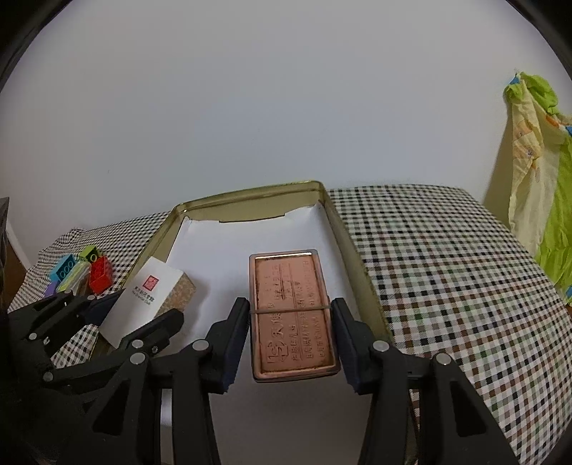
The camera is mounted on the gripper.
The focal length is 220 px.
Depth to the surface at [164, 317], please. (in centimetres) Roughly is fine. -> 12 cm.
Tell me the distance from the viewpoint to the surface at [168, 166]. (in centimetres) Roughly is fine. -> I'd estimate 35 cm.
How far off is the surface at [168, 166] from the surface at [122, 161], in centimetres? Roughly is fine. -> Just about 12 cm.
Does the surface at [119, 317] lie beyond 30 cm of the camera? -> No.
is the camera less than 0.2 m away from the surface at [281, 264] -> Yes.
